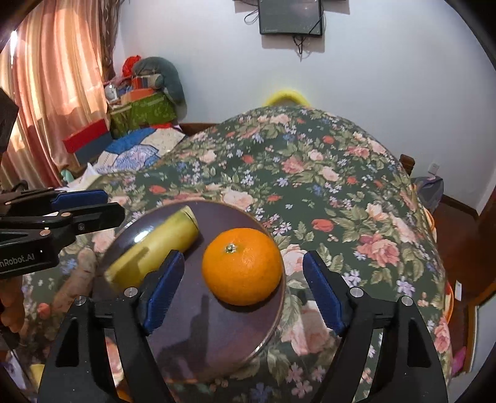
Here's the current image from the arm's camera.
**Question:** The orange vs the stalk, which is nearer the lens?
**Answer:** The orange.

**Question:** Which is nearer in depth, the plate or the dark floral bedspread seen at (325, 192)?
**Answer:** The plate.

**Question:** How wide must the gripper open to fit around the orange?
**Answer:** Approximately 6.1 centimeters.

